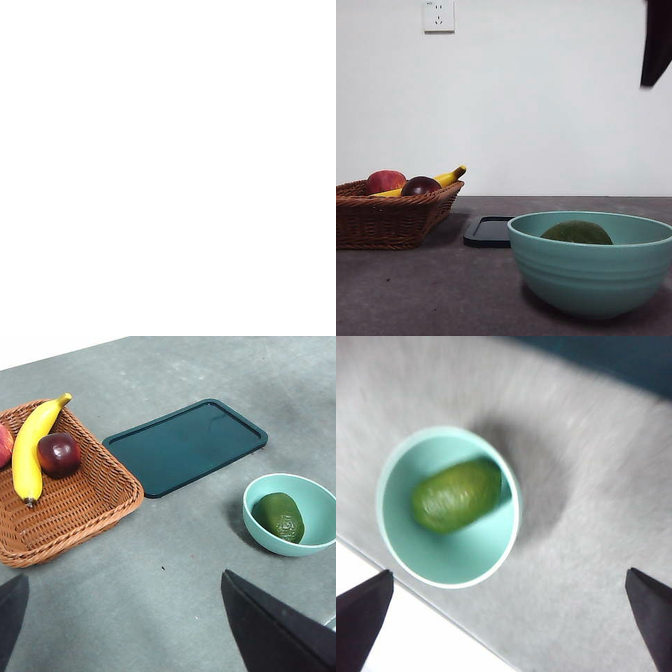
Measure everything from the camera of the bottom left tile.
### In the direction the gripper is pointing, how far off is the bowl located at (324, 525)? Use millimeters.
275

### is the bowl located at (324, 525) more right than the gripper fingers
yes

